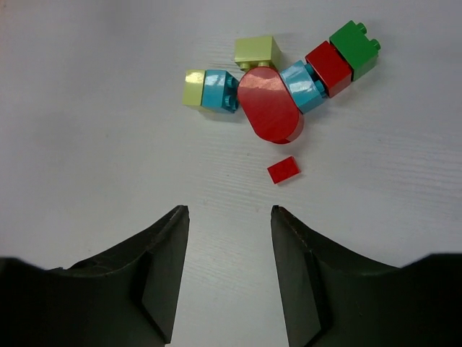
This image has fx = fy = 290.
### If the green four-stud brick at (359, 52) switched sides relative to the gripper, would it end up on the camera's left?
Yes

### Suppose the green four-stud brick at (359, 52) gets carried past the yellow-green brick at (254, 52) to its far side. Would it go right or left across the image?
Left

